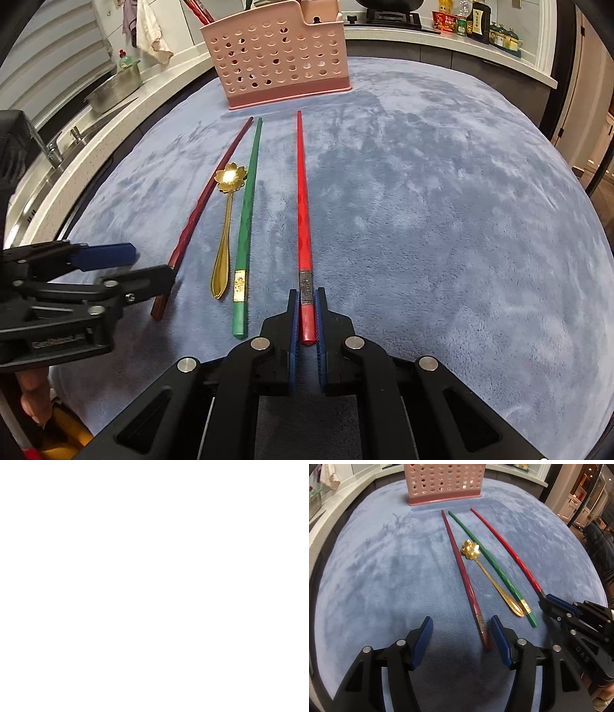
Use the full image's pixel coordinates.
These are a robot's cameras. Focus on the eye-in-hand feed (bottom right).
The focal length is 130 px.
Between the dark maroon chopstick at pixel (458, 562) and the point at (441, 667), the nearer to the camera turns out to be the point at (441, 667).
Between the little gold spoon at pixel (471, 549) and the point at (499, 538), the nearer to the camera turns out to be the little gold spoon at pixel (471, 549).
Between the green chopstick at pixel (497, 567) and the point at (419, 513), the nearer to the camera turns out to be the green chopstick at pixel (497, 567).
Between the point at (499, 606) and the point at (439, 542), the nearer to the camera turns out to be the point at (499, 606).
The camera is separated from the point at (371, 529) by 17.9 cm.
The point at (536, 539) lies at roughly 19.9 cm from the camera.
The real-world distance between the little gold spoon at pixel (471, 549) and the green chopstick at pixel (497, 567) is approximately 4.2 cm.
